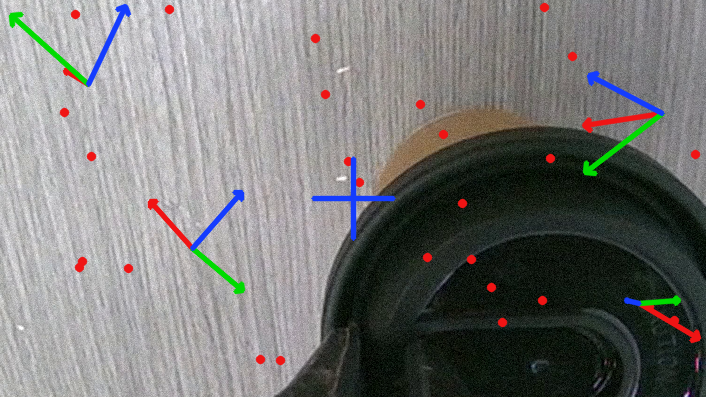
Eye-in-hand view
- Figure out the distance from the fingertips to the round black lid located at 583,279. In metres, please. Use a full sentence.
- The gap between the jaw tips and the round black lid located at 583,279 is about 0.042 m.
